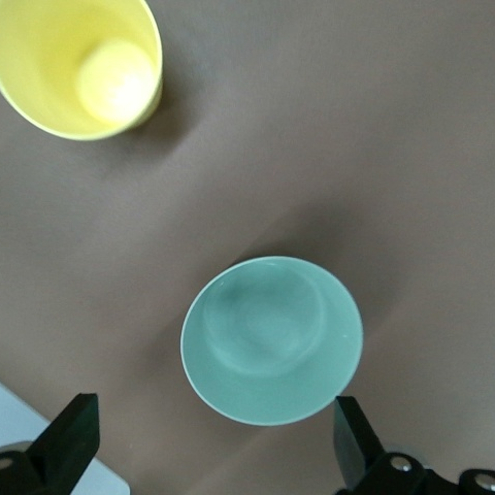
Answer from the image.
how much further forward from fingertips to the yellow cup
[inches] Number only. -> 3.6
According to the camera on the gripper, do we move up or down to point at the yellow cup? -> up
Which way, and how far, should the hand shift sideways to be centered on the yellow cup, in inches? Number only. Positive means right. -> -3.6
